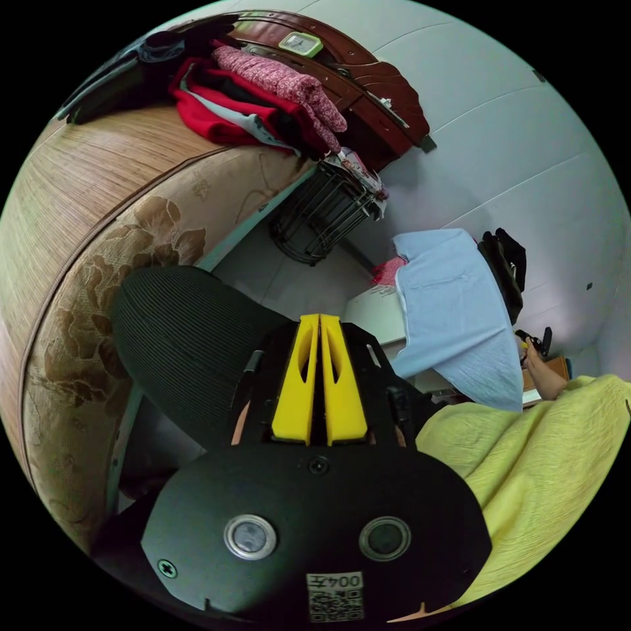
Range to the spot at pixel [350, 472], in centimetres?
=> About 4.3 cm
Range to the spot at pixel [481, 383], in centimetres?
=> About 51.5 cm
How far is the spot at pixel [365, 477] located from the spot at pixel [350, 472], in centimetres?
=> About 0.5 cm
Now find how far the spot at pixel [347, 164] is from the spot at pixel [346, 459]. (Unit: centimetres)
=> About 103.3 cm
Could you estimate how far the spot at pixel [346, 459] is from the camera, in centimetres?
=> About 4.7 cm
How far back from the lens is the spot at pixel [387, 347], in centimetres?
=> About 92.5 cm
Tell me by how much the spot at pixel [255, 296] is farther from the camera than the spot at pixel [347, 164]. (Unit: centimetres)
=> About 32.0 cm
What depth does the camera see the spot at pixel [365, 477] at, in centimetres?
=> About 4.1 cm
